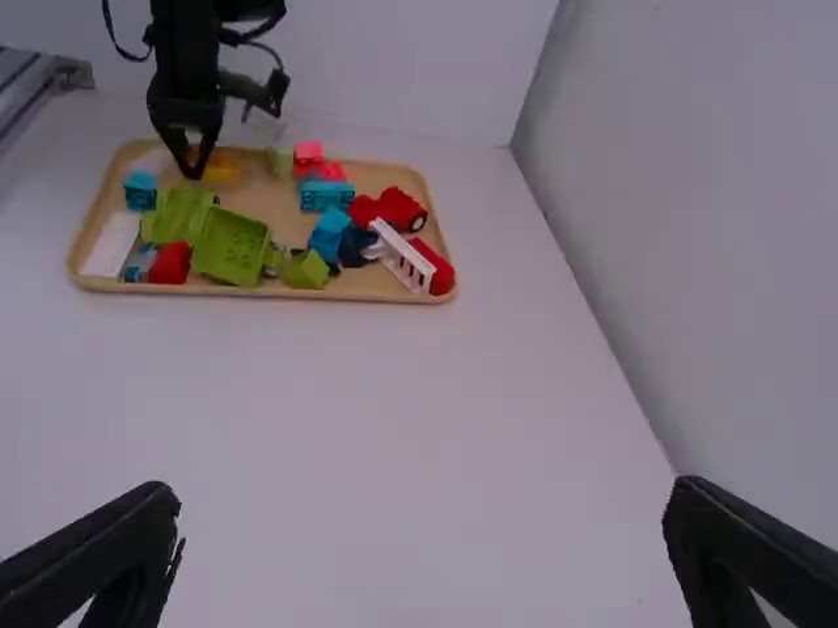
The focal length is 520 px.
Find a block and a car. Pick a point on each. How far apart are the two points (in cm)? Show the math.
Block: pixel (140, 183), depth ≈ 53.2 cm
Car: pixel (397, 208), depth ≈ 61.2 cm
Offset in the image plane ≈ 26.5 cm
Depth offset = 61.2 − 53.2 = 8.0 cm
Distance = √(offset in the image plane² + depth offset²) = √(26.5² + 8.0²) = 27.7 cm
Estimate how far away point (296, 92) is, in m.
0.760
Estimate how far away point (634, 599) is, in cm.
37.7
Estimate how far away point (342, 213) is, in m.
0.575
